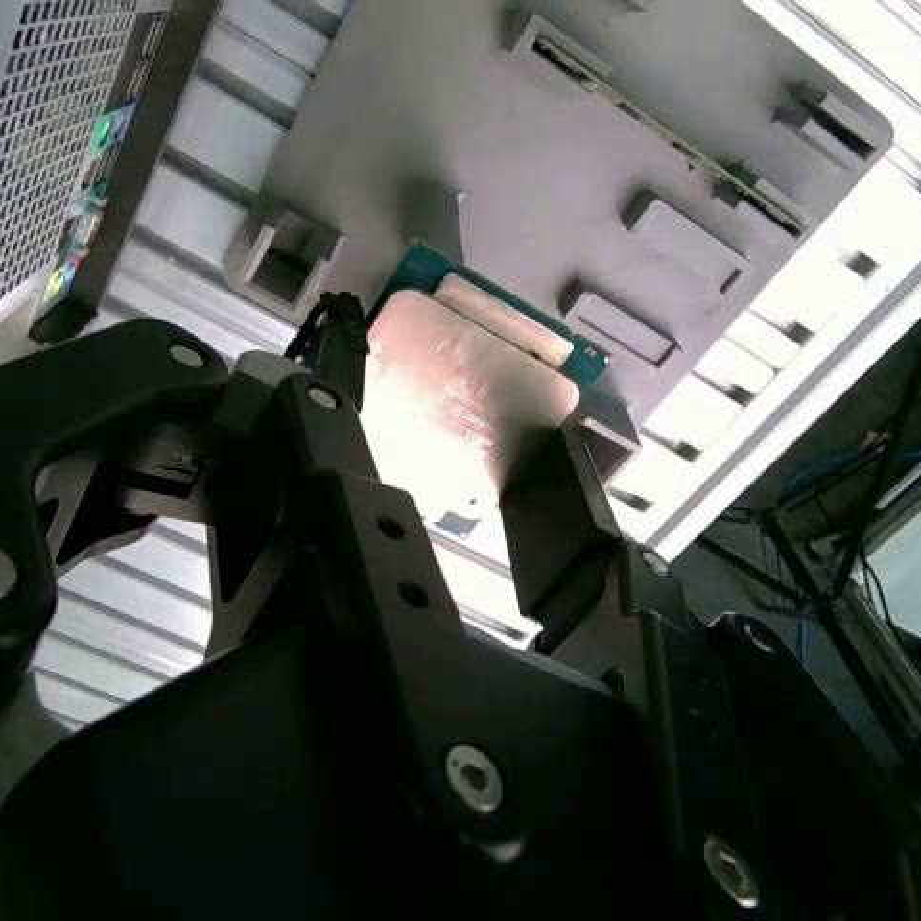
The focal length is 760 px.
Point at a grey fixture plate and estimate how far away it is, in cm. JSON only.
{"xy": [421, 100], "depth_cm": 31.0}
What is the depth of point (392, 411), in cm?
15.2
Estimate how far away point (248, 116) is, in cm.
32.0
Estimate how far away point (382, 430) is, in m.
0.154
